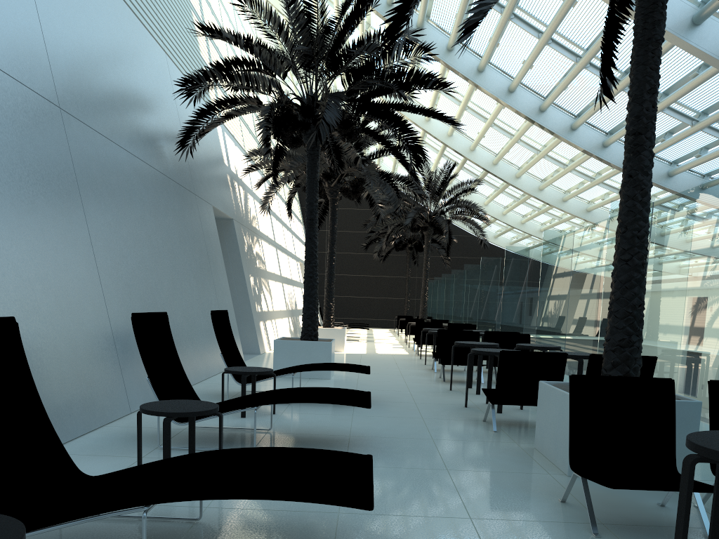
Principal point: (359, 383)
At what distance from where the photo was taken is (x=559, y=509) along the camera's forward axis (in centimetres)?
404

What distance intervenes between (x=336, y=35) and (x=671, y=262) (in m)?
6.55

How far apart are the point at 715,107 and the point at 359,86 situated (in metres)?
8.05

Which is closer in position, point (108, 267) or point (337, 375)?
point (108, 267)

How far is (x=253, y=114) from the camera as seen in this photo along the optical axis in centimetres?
2152

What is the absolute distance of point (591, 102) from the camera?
14.7 metres

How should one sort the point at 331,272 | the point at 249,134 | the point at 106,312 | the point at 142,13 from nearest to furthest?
the point at 106,312 < the point at 142,13 < the point at 331,272 < the point at 249,134

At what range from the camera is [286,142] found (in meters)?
11.8

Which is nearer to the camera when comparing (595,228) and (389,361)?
(595,228)

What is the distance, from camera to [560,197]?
2221 cm

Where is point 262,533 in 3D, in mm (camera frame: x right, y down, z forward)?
(-540, 841, 3423)

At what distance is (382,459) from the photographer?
17.0 feet

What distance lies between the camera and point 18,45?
5744mm

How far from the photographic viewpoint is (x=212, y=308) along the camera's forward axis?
1111 centimetres

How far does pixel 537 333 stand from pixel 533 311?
2.20 m

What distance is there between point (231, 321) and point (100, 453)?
7632 millimetres

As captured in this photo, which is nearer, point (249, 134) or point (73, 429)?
point (73, 429)

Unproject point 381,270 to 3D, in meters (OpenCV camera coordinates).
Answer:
(1.27, -6.48, 35.14)

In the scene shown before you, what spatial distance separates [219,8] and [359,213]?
1711 centimetres

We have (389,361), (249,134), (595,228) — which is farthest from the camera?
(249,134)

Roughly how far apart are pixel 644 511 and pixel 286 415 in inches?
159

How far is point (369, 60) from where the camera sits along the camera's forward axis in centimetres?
983

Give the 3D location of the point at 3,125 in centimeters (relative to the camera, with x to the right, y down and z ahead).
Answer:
(-304, -221, 524)
